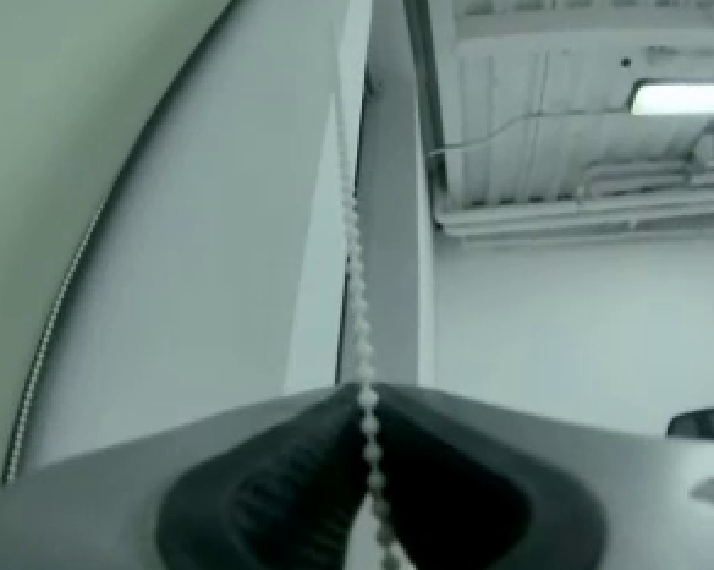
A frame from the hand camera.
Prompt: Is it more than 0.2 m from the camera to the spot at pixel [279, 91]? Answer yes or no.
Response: yes

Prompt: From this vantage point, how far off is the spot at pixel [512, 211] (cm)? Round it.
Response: around 225 cm

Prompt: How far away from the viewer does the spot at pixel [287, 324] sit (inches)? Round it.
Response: around 9 in

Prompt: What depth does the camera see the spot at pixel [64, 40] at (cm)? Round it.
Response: around 18 cm

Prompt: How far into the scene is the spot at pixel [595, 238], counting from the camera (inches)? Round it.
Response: around 93 in

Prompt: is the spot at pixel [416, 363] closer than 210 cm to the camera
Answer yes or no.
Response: yes

